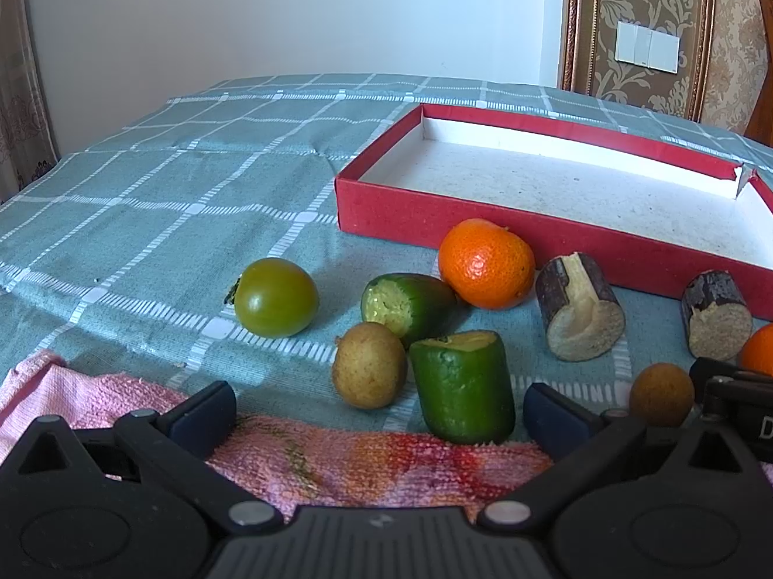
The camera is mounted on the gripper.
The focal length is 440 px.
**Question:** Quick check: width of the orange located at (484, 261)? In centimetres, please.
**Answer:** approx. 4.3 centimetres

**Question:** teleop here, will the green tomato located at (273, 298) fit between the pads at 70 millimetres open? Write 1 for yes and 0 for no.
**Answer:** 1

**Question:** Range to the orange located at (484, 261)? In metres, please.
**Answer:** approx. 0.174 metres

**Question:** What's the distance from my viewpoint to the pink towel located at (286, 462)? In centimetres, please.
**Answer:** approx. 11.7 centimetres

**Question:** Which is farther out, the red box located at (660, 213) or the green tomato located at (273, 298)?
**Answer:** the red box

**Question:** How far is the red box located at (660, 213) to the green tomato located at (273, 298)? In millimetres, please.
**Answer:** approx. 276 millimetres

